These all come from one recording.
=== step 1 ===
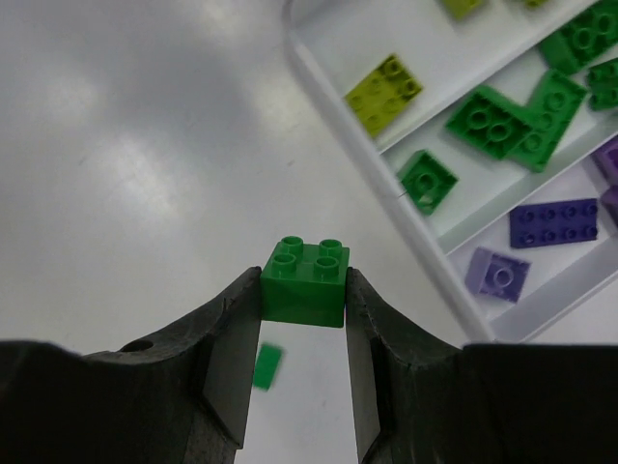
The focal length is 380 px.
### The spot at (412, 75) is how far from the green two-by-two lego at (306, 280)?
around 192 mm

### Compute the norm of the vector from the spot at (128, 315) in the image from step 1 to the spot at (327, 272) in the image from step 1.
around 201 mm

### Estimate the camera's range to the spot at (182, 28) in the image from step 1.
around 252 mm

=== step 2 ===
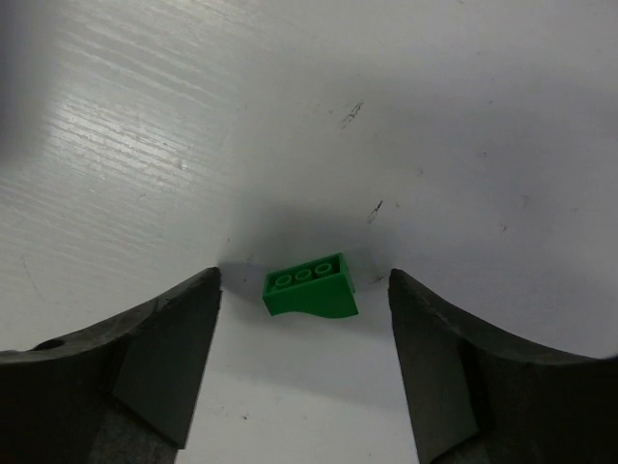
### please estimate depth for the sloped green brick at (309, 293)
around 139 mm

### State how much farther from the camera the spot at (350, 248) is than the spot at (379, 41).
around 30 mm

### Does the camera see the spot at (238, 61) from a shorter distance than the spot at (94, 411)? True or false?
false

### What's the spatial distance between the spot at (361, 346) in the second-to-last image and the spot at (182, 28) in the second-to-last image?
around 252 mm

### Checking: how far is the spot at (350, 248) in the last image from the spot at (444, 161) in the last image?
around 47 mm

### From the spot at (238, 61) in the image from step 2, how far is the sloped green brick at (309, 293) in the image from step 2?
around 82 mm

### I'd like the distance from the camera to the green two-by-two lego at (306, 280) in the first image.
around 136 mm

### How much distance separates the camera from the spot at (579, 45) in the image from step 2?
around 118 mm

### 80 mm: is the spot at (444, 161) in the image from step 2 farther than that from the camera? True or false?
true

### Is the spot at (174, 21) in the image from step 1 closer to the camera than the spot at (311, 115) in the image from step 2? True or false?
false

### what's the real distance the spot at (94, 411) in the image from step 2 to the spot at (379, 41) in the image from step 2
around 121 mm

